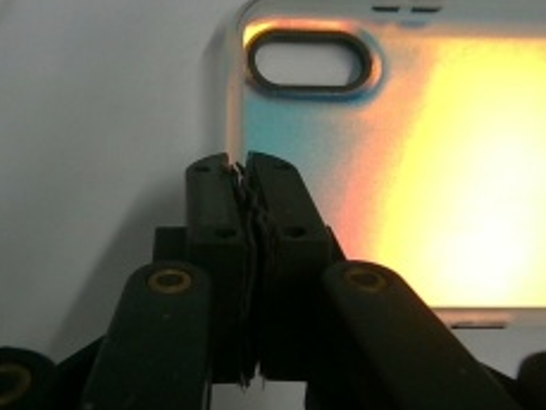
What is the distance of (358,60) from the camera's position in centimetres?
12.0

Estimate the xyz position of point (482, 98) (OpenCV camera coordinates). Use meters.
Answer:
(0.042, -0.022, 0.112)

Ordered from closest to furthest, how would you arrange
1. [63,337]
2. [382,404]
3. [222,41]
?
[382,404] < [63,337] < [222,41]

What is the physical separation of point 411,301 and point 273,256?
0.019 meters

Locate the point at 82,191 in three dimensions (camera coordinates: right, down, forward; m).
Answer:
(-0.042, -0.003, 0.109)

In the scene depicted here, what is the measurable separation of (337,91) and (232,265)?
5.7 centimetres

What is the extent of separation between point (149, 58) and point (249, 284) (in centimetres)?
6.9

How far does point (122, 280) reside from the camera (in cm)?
10.7

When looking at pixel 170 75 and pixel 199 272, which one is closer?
pixel 199 272

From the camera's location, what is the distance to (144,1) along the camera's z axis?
124 mm

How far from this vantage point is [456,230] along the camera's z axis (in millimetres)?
108

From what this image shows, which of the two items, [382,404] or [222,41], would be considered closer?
[382,404]

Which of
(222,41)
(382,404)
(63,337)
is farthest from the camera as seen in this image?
(222,41)

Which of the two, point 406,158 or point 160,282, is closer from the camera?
point 160,282

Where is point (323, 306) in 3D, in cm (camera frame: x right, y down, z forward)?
(0.6, 1.3, 7.0)

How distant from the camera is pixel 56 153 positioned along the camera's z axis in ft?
0.360

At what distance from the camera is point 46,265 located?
10.4cm

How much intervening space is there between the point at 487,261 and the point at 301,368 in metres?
0.050

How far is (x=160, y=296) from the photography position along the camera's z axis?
2.58 inches

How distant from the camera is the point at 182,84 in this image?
0.398ft

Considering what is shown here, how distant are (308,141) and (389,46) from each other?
0.087ft

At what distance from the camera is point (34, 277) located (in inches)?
4.04
